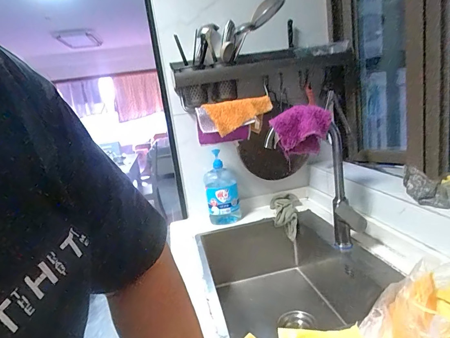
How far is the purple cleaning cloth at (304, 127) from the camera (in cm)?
80.7
